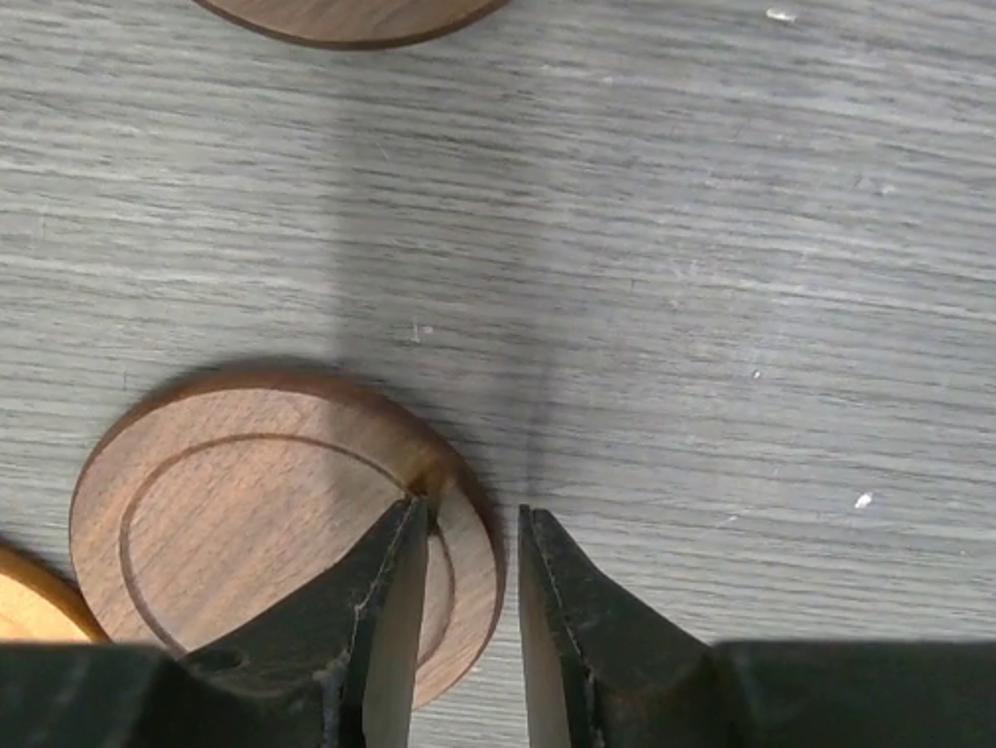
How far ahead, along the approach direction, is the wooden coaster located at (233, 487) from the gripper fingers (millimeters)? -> 7 mm
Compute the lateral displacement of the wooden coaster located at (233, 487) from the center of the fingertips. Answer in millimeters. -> Left 47 mm
